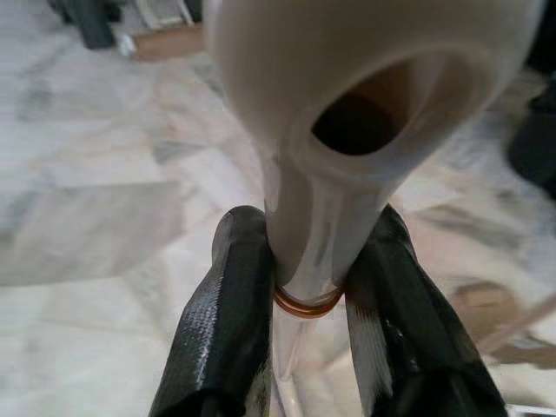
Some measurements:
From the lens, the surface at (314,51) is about 0.062 m away.
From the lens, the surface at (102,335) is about 0.781 m away.
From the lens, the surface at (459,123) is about 0.071 m away.
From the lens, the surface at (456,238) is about 0.924 m away.
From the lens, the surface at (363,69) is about 0.063 m away.
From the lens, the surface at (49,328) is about 0.790 m away.
